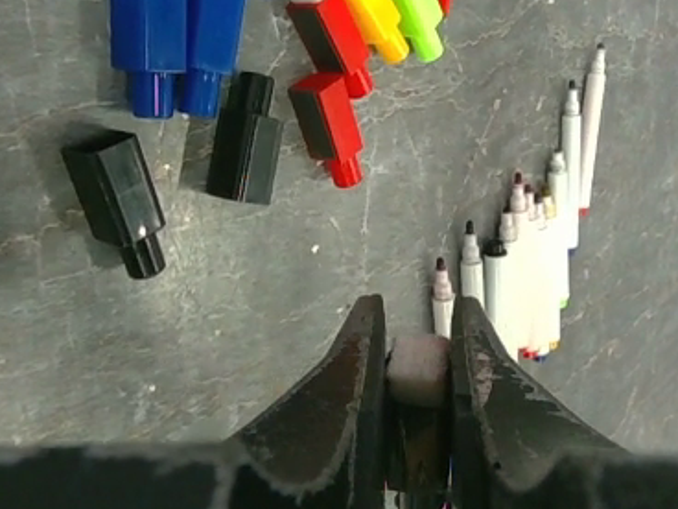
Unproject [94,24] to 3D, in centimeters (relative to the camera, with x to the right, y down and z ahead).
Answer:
(-5.3, -5.0, 16.2)

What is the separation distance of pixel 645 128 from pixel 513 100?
0.162 m

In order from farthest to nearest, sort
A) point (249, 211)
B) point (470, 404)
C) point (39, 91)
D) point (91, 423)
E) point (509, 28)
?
point (509, 28)
point (249, 211)
point (91, 423)
point (39, 91)
point (470, 404)

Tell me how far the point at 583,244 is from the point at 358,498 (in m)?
0.335

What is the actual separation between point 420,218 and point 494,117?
0.193ft

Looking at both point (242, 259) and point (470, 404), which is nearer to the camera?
point (470, 404)

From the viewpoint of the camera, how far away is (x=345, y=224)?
23.5 cm

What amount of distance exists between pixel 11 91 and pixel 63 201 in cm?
2.6

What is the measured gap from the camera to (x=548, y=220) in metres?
0.322

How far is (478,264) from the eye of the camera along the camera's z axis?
0.285 m

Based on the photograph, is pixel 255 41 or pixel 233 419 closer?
pixel 255 41

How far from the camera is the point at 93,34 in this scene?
0.162 metres

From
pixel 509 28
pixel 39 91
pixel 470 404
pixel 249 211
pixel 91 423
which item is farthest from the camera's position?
pixel 509 28

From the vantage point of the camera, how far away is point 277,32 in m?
0.198

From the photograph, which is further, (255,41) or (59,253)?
(255,41)

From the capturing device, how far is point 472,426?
3.25 inches

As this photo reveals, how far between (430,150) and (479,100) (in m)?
0.036

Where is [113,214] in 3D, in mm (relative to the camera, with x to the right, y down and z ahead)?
(-49, -9, 164)

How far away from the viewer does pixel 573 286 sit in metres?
0.378

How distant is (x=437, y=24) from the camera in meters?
0.227

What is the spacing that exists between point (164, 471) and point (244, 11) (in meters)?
0.170

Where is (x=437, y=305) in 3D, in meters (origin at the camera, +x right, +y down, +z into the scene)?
(0.038, 0.019, 0.277)

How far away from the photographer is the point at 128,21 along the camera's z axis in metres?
0.160
